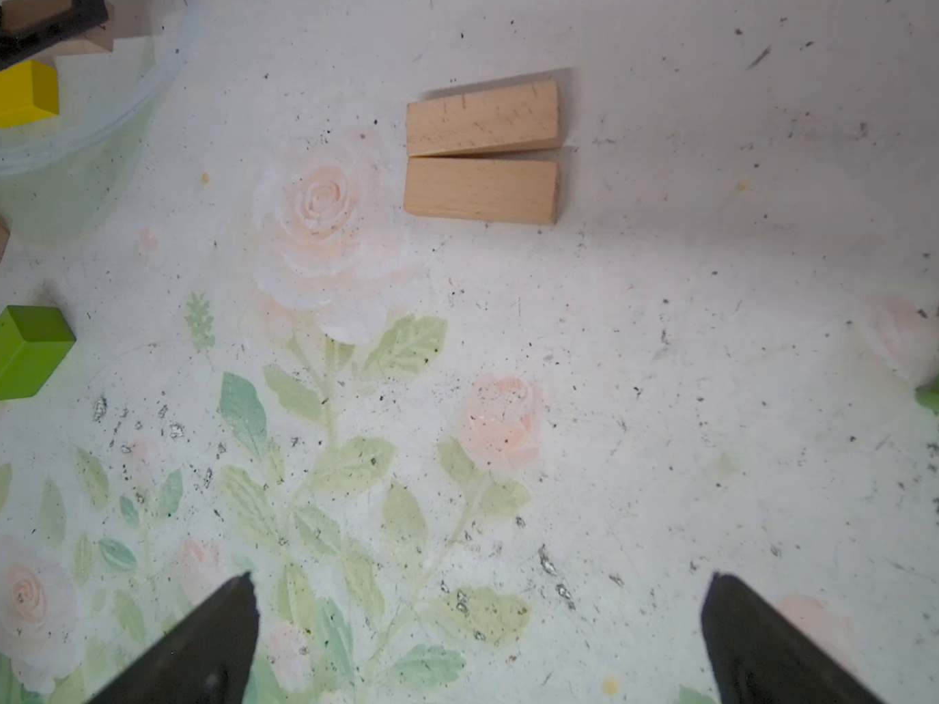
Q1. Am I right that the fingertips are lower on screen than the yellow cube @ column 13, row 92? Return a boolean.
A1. true

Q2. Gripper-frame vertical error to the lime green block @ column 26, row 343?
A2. down by 5 cm

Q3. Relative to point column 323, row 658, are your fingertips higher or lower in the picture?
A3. higher

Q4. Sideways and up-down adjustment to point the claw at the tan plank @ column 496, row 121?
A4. right by 1 cm, up by 8 cm

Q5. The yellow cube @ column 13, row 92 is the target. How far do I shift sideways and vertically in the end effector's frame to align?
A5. left by 31 cm, up by 9 cm

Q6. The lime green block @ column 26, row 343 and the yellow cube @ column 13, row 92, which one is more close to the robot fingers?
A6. the lime green block

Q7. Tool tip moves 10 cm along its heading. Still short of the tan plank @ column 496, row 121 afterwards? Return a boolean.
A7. true

